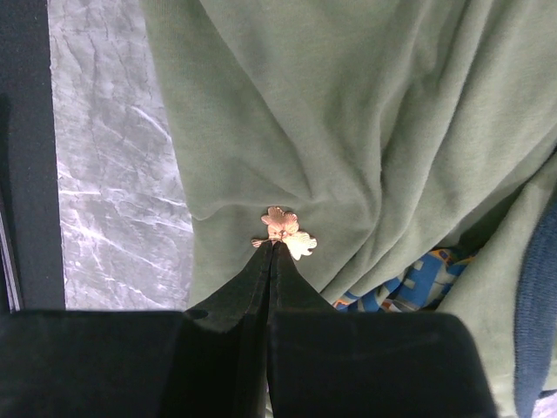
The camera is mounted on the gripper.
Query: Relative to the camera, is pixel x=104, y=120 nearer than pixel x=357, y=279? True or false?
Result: true
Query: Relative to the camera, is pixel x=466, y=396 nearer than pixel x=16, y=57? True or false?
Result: true
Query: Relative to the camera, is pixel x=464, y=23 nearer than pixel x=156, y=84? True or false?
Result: true
